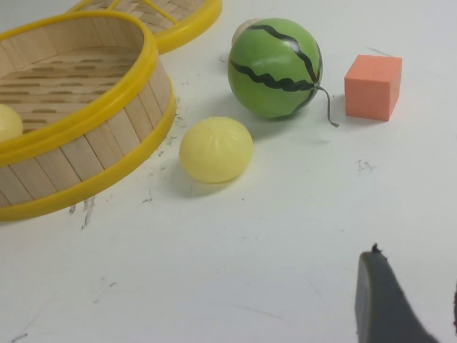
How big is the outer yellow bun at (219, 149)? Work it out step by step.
Physical size ~ 5.4 cm
Endpoints: (180, 147), (252, 152)
Size in pixels = sqrt((252 - 180)**2 + (152 - 147)**2) = 72 px
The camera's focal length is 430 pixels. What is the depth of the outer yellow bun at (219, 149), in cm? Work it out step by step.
Distance = focal length * physical size / size in pixels = 430 * 5.4 / 72 = 32.2 cm
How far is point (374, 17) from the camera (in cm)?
47.1
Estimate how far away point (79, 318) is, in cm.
27.0
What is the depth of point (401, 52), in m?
0.412
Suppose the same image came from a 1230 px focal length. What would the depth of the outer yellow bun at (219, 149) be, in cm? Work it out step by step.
Distance = focal length * physical size / size in pixels = 1230 * 5.4 / 72 = 92.2 cm
